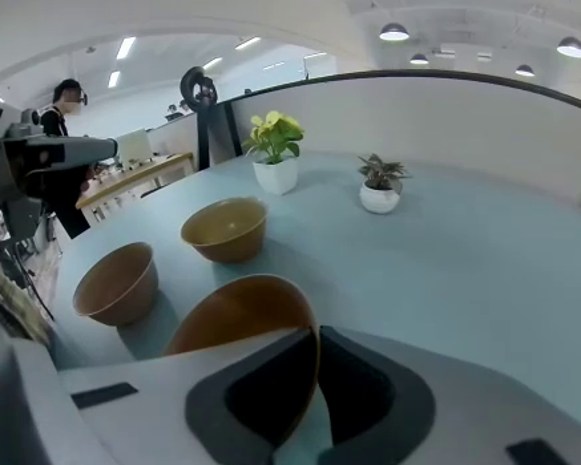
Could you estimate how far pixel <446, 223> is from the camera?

Estimated at 0.241 m.

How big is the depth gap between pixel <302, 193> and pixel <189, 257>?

Around 0.116 m, I think.

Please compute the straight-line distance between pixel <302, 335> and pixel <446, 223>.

About 0.273 m apart.

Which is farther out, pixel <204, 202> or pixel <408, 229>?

Looks like pixel <204, 202>.

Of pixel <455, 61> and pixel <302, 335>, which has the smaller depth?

That's pixel <302, 335>.

